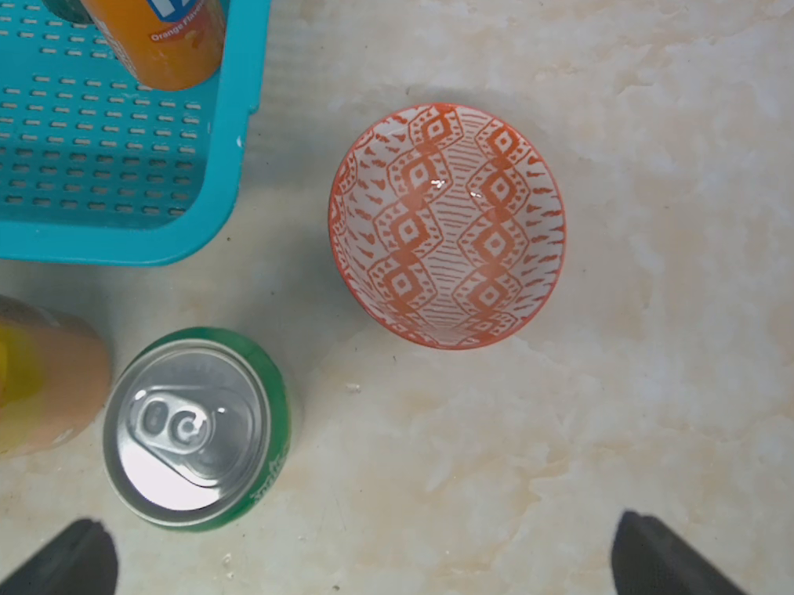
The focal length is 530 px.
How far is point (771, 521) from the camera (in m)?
0.282
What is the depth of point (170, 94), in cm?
31.4
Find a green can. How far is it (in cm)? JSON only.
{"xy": [197, 410], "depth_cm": 17.4}
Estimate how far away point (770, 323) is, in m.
0.308
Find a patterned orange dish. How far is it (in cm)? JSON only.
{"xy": [447, 211], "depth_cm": 29.9}
